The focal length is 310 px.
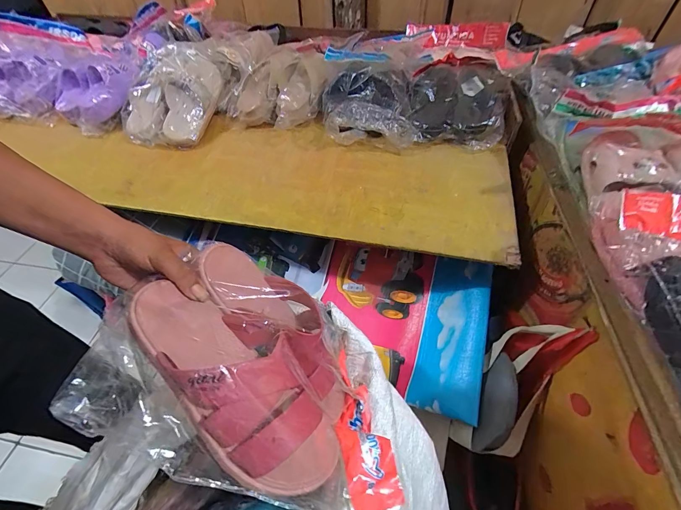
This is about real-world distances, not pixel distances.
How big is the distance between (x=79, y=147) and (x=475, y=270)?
2.949 ft

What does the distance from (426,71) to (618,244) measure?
584mm

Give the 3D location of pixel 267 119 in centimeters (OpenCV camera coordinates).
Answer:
(-16.3, -30.3, 70.2)

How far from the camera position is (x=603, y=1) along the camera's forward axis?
105.1 cm

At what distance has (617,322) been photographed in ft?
1.242

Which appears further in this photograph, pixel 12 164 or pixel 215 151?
pixel 215 151

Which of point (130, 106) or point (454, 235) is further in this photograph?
point (130, 106)

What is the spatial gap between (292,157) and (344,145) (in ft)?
0.369

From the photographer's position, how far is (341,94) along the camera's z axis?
69.4 centimetres

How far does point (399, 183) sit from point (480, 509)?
0.563m

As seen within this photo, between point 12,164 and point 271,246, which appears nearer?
point 12,164

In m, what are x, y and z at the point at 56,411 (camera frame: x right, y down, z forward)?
(-0.220, 0.121, 0.243)

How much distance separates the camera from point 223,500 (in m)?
0.583

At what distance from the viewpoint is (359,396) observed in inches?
15.54

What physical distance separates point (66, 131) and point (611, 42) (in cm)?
127.9

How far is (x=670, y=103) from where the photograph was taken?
0.521m

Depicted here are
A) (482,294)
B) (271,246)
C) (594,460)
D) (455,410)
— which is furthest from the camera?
(271,246)

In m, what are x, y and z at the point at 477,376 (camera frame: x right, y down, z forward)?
(0.224, 0.200, 0.515)

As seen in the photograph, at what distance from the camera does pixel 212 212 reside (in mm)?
561

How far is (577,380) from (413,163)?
17.67 inches

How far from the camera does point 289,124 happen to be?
68.8 centimetres

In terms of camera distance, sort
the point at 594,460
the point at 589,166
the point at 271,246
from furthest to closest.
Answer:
the point at 271,246
the point at 589,166
the point at 594,460

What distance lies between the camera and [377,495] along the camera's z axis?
287 millimetres
